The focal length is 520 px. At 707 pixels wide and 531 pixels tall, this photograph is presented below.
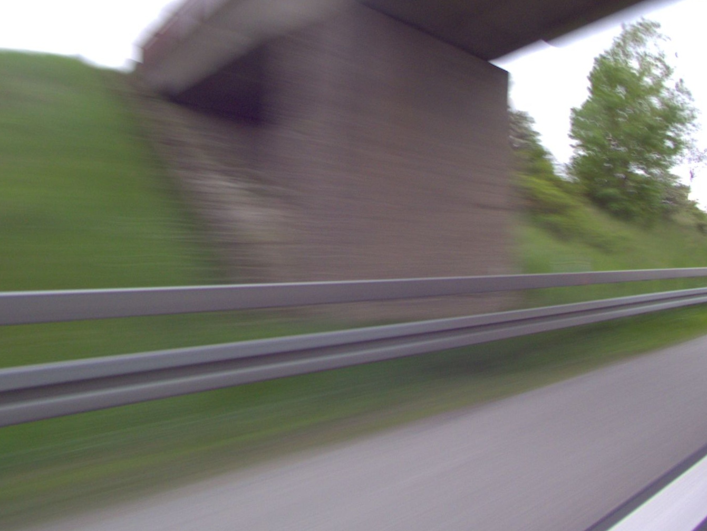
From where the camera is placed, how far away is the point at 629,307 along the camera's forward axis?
28.3 ft

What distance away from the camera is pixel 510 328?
6.29 m

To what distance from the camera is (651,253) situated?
21.4 metres

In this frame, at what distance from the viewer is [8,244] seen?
6962 millimetres

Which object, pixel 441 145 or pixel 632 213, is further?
pixel 632 213

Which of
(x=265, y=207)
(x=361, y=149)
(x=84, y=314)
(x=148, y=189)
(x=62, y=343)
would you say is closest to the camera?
(x=84, y=314)

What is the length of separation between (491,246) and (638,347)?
137 inches

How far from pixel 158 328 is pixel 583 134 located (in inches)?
1119

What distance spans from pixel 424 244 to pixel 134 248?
4.81 metres

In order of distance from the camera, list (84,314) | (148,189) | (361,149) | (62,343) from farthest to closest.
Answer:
1. (148,189)
2. (361,149)
3. (62,343)
4. (84,314)

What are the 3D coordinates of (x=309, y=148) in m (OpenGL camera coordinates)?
(-0.68, 1.73, -8.02)

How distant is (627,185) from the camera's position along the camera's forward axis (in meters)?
31.9

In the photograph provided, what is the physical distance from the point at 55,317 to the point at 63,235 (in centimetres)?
458

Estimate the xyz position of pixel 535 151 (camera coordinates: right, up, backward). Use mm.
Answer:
(9158, 5504, -26099)

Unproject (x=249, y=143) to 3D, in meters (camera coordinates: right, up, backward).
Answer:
(-3.07, 3.45, -15.35)

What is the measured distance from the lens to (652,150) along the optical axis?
90.3 ft

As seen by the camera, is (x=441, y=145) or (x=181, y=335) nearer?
(x=181, y=335)

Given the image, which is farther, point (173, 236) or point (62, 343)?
point (173, 236)

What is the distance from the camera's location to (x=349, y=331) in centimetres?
770

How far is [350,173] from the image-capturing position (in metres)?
8.25

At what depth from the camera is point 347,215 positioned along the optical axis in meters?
8.26

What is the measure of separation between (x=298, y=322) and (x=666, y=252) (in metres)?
20.5

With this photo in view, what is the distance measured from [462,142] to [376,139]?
2261mm
